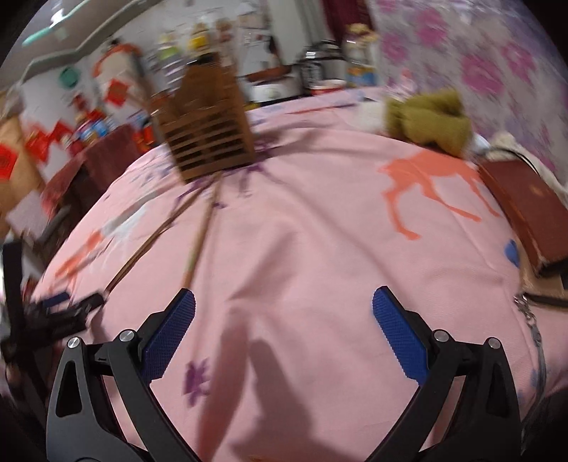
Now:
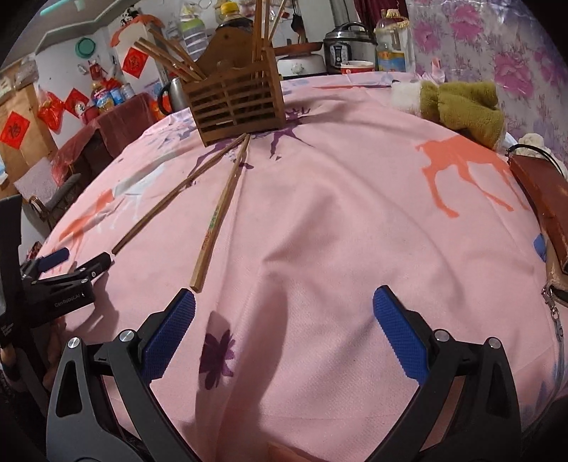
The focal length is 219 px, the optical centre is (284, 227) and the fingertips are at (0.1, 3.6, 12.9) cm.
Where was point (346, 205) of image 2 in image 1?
[306, 240]
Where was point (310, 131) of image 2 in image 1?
[278, 165]
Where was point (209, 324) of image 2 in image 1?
[189, 354]
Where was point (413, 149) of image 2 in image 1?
[376, 172]
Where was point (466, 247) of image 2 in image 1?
[426, 269]
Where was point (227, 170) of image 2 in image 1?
[202, 209]
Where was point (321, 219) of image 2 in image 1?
[281, 256]
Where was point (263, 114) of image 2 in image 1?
[234, 150]
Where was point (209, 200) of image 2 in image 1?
[187, 241]
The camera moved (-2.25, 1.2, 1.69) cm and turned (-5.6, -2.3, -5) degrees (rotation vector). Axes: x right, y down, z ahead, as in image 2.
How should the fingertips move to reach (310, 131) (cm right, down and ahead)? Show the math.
In image 1: (278, 165)
Lens distortion: too large to triangulate
Depth by eye ≈ 27.3 cm
Right of the camera ≈ 3.5 cm
Down from the camera ≈ -12.9 cm
Offset = (right, down, depth) - fingertips = (3.5, -12.9, 27.3) - (0.1, 3.6, 12.9) = (3.4, -16.5, 14.4) cm
Between the fingers? no
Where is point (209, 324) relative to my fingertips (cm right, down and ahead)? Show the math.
In image 1: (189, 354)
Lens distortion: too large to triangulate
Depth by eye ≈ 11.6 cm
Right of the camera ≈ -4.4 cm
Down from the camera ≈ 5.7 cm
Offset = (right, down, depth) - fingertips = (-4.4, 5.7, 11.6) - (0.1, 3.6, 12.9) = (-4.5, 2.1, -1.3) cm
Between the fingers? maybe
